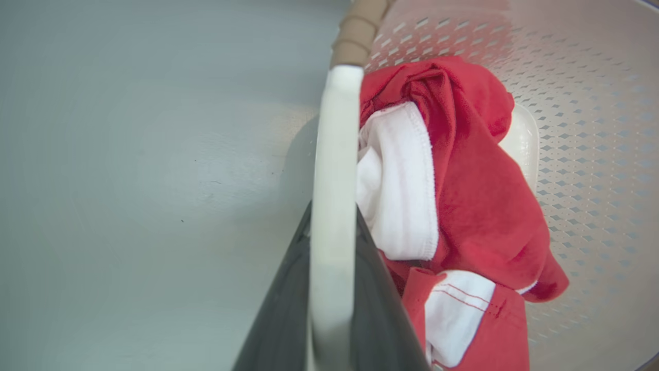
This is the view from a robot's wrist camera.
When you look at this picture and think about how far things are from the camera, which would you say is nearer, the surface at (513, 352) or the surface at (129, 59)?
When the surface at (513, 352) and the surface at (129, 59) are compared by distance to the camera, the closer is the surface at (513, 352).
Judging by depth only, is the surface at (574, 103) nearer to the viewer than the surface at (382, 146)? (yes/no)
No
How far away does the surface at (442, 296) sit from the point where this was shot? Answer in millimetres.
The z-distance from the camera to the surface at (442, 296) is 141 millimetres.
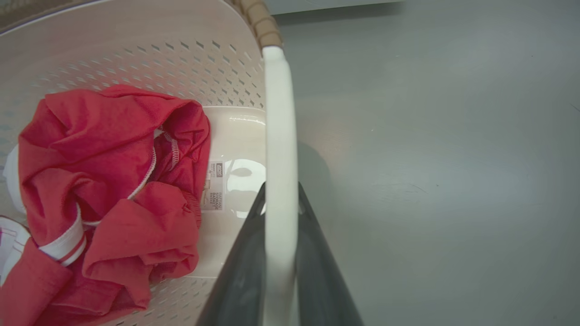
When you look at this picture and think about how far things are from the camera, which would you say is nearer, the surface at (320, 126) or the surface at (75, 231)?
When the surface at (320, 126) and the surface at (75, 231) are compared by distance to the camera, the closer is the surface at (75, 231).
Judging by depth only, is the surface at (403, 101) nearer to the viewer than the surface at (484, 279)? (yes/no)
No
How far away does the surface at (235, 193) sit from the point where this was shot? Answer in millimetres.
The z-distance from the camera to the surface at (235, 193) is 233 millimetres.
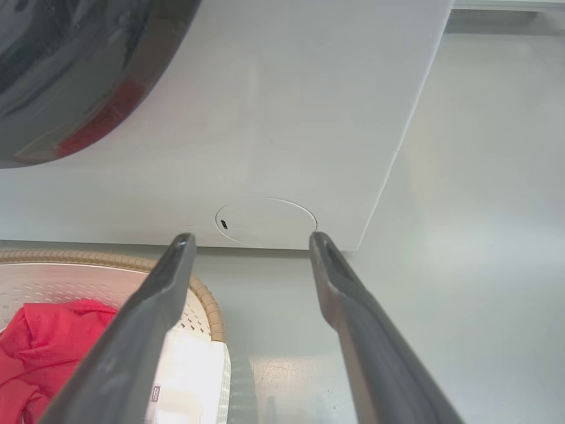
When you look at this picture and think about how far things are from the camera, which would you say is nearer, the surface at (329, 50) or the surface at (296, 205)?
When the surface at (329, 50) and the surface at (296, 205) are compared by distance to the camera, the closer is the surface at (329, 50).
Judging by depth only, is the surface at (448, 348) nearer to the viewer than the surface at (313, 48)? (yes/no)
No
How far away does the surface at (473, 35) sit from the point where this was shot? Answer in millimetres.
The z-distance from the camera to the surface at (473, 35) is 743 millimetres.
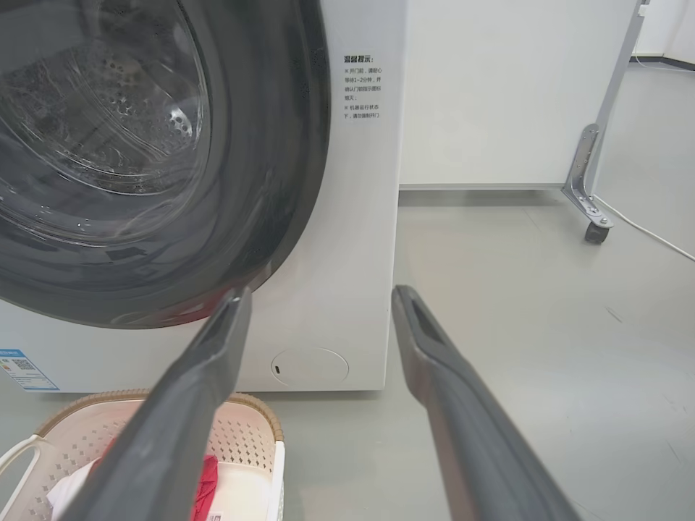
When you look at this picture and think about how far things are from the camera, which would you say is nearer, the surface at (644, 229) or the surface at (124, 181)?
When the surface at (644, 229) and the surface at (124, 181) are compared by distance to the camera, the closer is the surface at (124, 181).
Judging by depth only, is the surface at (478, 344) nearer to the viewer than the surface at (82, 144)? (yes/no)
No
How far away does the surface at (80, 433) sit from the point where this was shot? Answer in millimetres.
The z-distance from the camera to the surface at (80, 433) is 403 millimetres.
